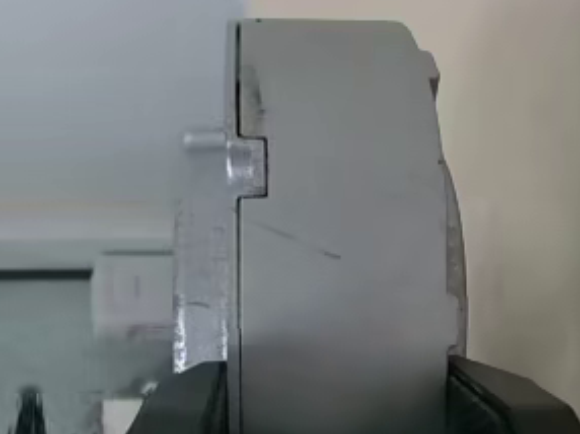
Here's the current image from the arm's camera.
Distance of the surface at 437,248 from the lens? 9.2 centimeters, roughly.
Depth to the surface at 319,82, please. Looks like 10.1 centimeters.
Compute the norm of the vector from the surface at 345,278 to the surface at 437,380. Roughly 1.5 centimeters.
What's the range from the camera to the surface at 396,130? The camera is 9.8 centimeters from the surface at 396,130.
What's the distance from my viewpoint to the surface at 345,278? Estimated at 9.1 centimeters.
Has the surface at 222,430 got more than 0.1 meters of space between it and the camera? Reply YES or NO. NO.
